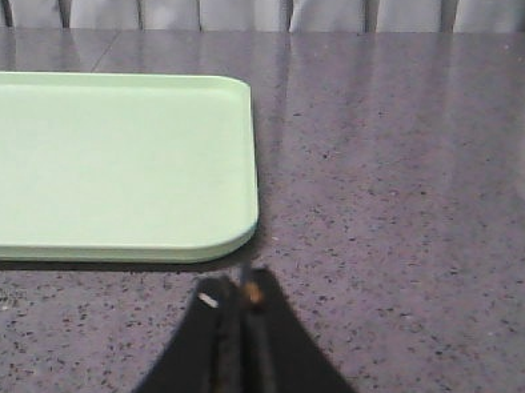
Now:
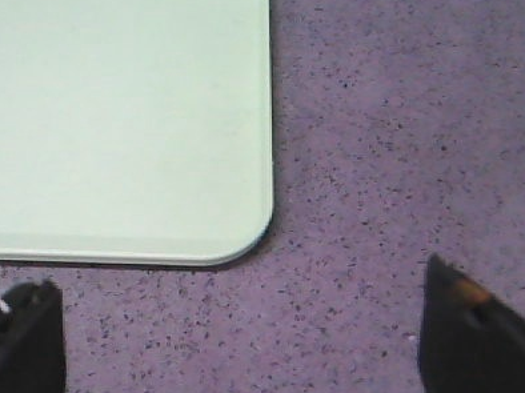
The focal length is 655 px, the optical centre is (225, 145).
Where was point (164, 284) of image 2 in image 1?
[148, 281]
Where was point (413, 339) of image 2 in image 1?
[411, 317]
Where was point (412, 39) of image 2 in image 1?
[384, 130]
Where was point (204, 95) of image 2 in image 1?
[191, 160]
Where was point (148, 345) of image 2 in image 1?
[128, 325]
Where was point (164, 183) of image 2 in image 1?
[151, 212]
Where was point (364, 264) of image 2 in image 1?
[353, 266]
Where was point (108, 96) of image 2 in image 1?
[100, 160]
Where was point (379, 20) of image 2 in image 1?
[352, 121]
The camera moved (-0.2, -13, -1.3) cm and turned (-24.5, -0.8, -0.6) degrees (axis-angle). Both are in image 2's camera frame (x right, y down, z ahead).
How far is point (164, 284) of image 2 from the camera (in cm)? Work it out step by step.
In image 1: (148, 281)
Lens distortion: small
Corrected for the turn = (148, 281) rotated by (24.5, 0.8, 0.6) degrees = (157, -4)
Parallax in y = -4 - 284 = -288 px
Pixels from centre = -4 - 145 = -149 px
Depth = (focal length · move down - pixels from centre · move ahead) / parallax = (655 · (-13) - (-149) · (-1.3)) / (-288) = (-8515 - 193.7) / (-288) = -8708.7 / (-288) = 30.2 cm
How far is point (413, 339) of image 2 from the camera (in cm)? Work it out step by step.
In image 1: (411, 317)
Lens distortion: small
Corrected for the turn = (411, 317) rotated by (24.5, 0.8, 0.6) degrees = (417, 34)
Parallax in y = 34 - 339 = -305 px
Pixels from centre = 34 - 145 = -111 px
Depth = (focal length · move down - pixels from centre · move ahead) / parallax = (655 · (-13) - (-111) · (-1.3)) / (-305) = (-8515 - 144.3) / (-305) = -8659.3 / (-305) = 28.4 cm
